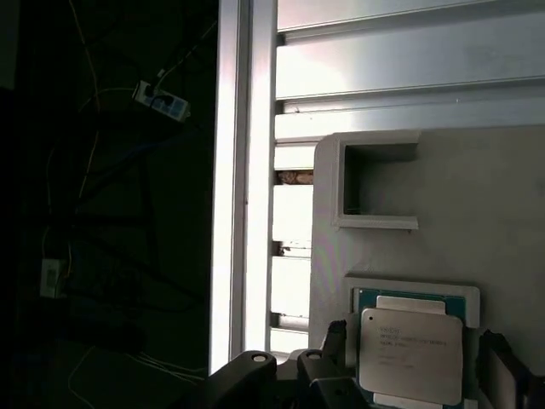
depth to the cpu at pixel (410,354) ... 14.0 cm
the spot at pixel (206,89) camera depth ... 98.2 cm
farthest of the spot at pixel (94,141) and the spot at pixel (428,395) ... The spot at pixel (94,141)
